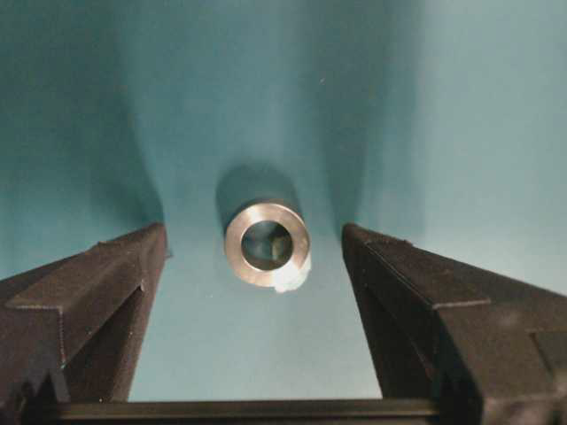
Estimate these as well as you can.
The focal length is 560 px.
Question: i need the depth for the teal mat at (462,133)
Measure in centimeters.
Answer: Somewhere near 15.2 cm.

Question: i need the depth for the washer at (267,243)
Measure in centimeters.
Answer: Somewhere near 16.2 cm.

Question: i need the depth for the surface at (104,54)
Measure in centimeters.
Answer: Somewhere near 14.6 cm.

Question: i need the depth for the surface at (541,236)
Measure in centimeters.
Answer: Somewhere near 16.0 cm.

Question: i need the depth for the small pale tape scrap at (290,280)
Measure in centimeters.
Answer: Somewhere near 15.5 cm.

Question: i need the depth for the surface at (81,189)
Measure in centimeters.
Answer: Somewhere near 15.4 cm.

